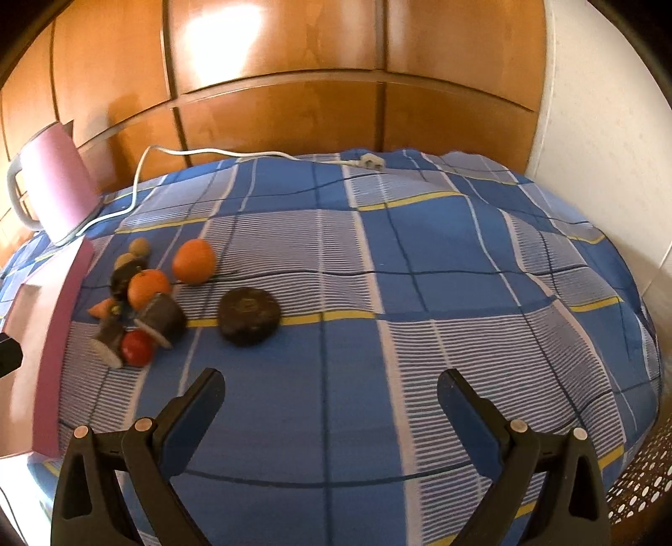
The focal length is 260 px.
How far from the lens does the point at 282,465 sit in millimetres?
110

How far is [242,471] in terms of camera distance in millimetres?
106

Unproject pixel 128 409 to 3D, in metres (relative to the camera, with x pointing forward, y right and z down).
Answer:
(0.122, -0.137, 0.079)

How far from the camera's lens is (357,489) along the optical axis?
0.100m

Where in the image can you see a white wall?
(609, 126)

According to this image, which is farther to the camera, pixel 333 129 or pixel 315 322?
pixel 333 129

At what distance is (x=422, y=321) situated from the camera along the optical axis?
177mm

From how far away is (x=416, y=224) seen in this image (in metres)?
0.260

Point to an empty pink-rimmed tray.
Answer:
[55, 332]

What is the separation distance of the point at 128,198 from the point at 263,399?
0.479m

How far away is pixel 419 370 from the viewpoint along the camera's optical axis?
0.490ft

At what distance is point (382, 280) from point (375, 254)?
0.114ft

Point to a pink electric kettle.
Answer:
(55,189)

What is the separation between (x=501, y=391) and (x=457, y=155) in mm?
473

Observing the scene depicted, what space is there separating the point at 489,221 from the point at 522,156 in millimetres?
421

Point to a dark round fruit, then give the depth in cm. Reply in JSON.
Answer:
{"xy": [249, 316], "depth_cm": 15.7}

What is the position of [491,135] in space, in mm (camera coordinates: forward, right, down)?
(398, 347, -342)

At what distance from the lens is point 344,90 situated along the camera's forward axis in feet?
1.162

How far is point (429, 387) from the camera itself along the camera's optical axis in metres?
0.141

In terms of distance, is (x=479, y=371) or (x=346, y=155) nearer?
(x=479, y=371)

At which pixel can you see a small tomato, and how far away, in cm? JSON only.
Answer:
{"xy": [137, 347], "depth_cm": 13.9}

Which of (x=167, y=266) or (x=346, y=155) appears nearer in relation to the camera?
(x=167, y=266)
